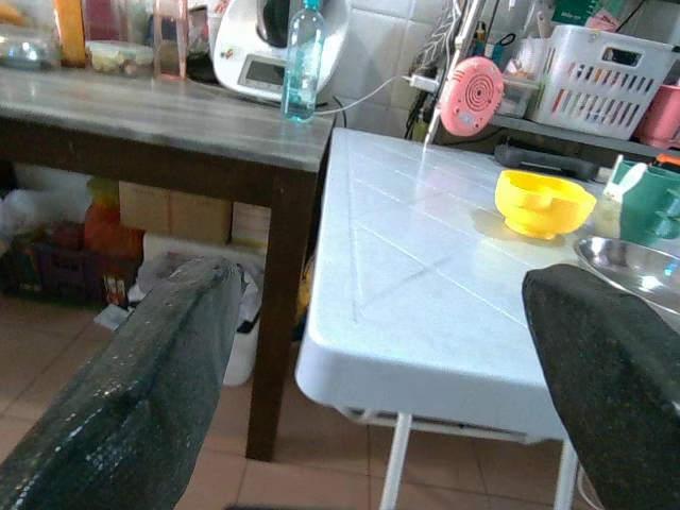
From where the picture was taken, pixel (x=92, y=80) is about 902 millimeters away.
The z-distance from the camera to pixel (x=92, y=361) is 61 millimeters.
Between pixel (x=520, y=169) and pixel (x=354, y=337), the more distant from the lens is pixel (x=520, y=169).
From the viewpoint of this photo, pixel (x=174, y=437) is 67 millimeters away.
Pixel (x=479, y=61) has a depth from the camera of 839 millimeters.
